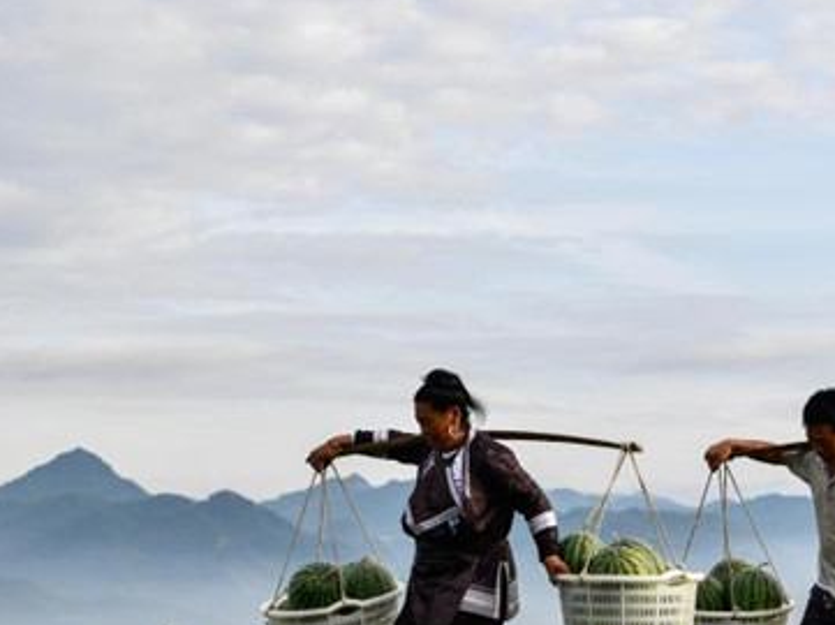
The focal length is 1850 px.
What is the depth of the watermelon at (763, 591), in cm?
1019.5
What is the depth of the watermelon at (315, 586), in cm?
996.1
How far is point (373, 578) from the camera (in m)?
10.062
